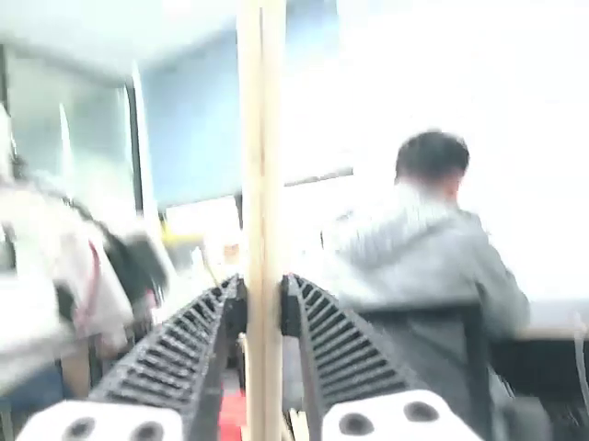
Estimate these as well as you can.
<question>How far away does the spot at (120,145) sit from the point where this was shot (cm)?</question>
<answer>331.6</answer>
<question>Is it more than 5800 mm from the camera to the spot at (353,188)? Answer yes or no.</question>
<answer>No</answer>
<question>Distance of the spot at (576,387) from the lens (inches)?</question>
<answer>47.8</answer>
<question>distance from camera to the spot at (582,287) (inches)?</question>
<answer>65.7</answer>
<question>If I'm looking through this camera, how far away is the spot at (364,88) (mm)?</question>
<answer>2362</answer>
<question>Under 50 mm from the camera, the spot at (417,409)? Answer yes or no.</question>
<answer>No</answer>
